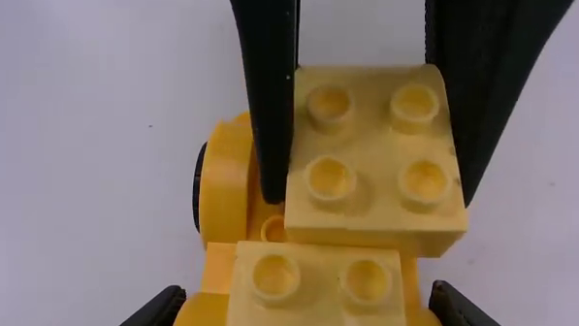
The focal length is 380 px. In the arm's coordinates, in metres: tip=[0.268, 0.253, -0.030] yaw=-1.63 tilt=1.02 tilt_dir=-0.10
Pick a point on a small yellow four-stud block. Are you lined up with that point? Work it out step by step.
Small yellow four-stud block: at (370, 164)
Where the gripper would land if lowered vertically: (304, 306)
Offset right in the picture ≈ 0.009 m
Offset up in the picture ≈ 0.017 m
Picture right, in the arm's axes = (cos(yaw), sin(yaw)) = (cos(-1.63), sin(-1.63)) = (-0.059, -0.998)
Picture up, in the arm's axes = (-sin(yaw), cos(yaw)) = (0.998, -0.059)
Move = offset right · picture right + offset up · picture up = 0.009 · (-0.059, -0.998) + 0.017 · (0.998, -0.059) = (0.016, -0.010) m
Goal = tip + move = (0.268, 0.253) + (0.016, -0.010) = (0.284, 0.243) m
Distance to move = √(0.016² + (-0.010)²) = 0.019 m
Lined up (within 0.02 m)? 0.019 < 0.02, so yes
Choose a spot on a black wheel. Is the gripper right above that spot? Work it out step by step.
Black wheel: at (196, 190)
Where the gripper would land if lowered vertically: (304, 306)
Offset right in the picture ≈ -0.026 m
Offset up in the picture ≈ 0.022 m
Picture right, in the arm's axes = (cos(yaw), sin(yaw)) = (cos(-1.63), sin(-1.63)) = (-0.059, -0.998)
Picture up, in the arm's axes = (-sin(yaw), cos(yaw)) = (0.998, -0.059)
Move = offset right · picture right + offset up · picture up = -0.026 · (-0.059, -0.998) + 0.022 · (0.998, -0.059) = (0.023, 0.025) m
Goal = tip + move = (0.268, 0.253) + (0.023, 0.025) = (0.291, 0.278) m
Distance to move = √(0.023² + 0.025²) = 0.034 m
Lined up (within 0.02 m)? 0.034 ≥ 0.02, so no
